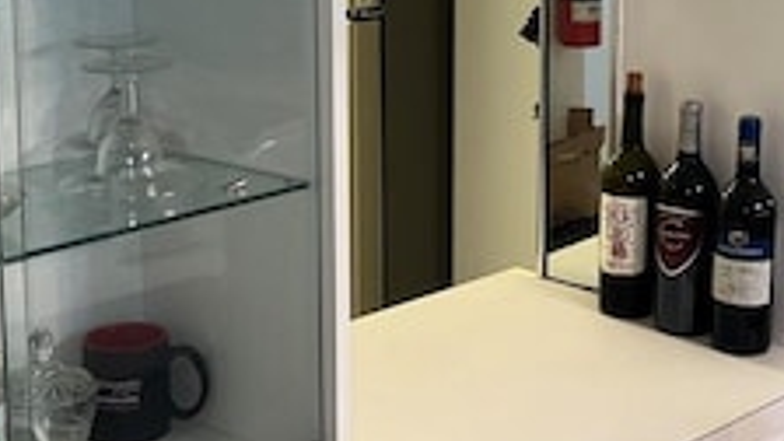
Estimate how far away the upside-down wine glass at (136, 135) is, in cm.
166.9
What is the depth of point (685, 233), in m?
2.217
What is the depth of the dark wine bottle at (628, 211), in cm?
227.5
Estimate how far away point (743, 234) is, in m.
2.145
